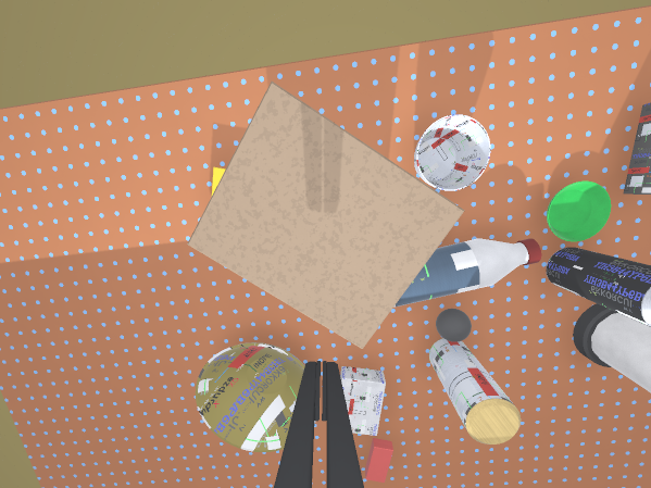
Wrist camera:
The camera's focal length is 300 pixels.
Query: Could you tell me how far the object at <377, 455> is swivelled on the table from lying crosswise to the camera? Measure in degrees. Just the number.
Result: 80
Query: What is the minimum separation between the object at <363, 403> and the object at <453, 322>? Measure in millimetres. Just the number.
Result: 97
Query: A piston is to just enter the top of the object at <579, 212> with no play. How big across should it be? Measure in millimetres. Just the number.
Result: 68
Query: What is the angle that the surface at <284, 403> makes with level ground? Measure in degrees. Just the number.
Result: 39
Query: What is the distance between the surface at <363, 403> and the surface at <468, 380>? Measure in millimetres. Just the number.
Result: 152
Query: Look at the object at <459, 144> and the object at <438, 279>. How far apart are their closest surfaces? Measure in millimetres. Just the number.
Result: 69
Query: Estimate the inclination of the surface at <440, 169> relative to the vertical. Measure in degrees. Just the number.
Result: 90
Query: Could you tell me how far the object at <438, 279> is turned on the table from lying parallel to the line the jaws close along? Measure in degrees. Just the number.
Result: 16
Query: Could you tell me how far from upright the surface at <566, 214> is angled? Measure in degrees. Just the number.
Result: 90
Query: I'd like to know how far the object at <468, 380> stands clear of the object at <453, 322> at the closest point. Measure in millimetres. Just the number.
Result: 5
